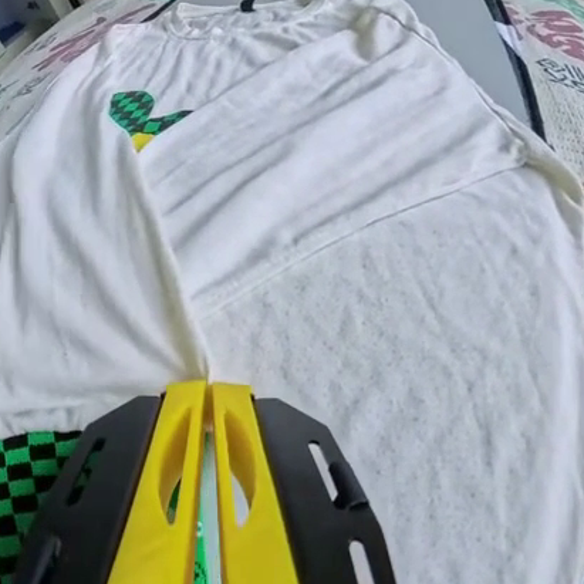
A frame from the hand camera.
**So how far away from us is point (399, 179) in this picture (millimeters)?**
Roughly 323 millimeters

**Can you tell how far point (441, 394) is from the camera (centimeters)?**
Roughly 22.9 centimeters

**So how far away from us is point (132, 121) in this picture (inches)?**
Roughly 17.7 inches

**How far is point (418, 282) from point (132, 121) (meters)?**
Roughly 0.377 meters

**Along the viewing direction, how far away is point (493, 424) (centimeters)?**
Roughly 21.7 centimeters

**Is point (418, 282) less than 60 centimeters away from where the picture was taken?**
Yep

